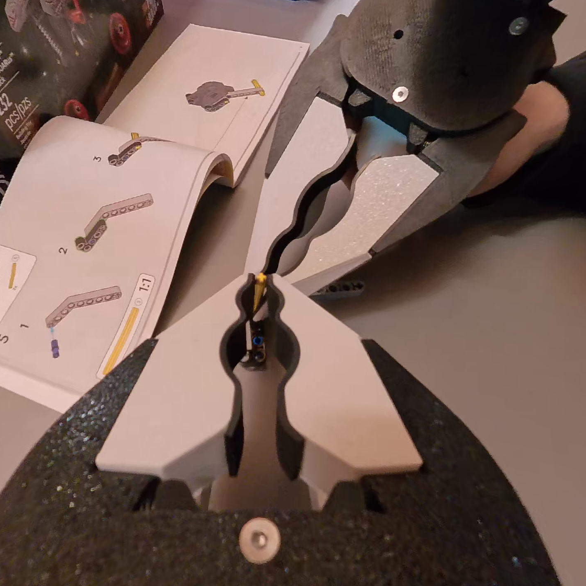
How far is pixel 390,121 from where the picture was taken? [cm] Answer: Approx. 15.8 centimetres.
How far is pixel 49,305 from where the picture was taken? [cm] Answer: Approx. 18.1 centimetres.
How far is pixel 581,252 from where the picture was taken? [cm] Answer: Approx. 24.1 centimetres.
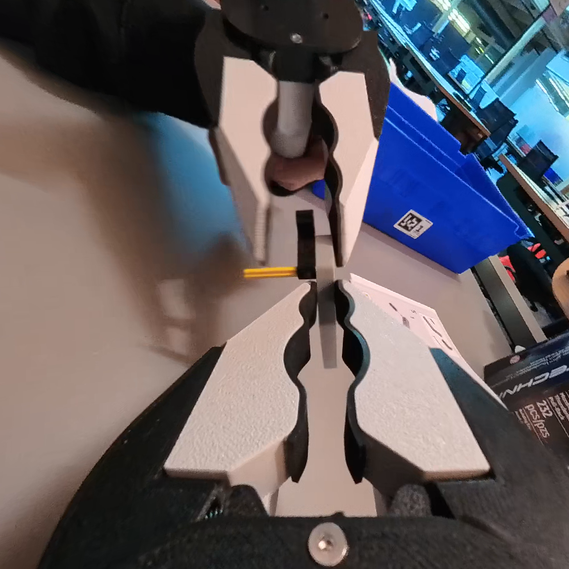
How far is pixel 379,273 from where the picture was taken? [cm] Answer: Approx. 34.3 centimetres.
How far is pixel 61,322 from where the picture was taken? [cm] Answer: Approx. 16.1 centimetres.
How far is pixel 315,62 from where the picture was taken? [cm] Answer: Approx. 18.1 centimetres.
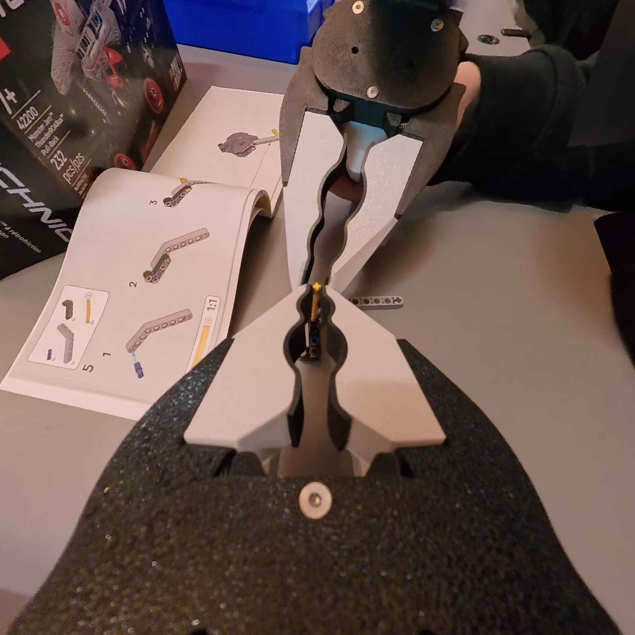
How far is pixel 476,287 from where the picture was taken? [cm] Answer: Approx. 21.4 centimetres.
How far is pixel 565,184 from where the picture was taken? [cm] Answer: Approx. 23.6 centimetres.
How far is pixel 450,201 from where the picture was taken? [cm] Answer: Approx. 25.7 centimetres.
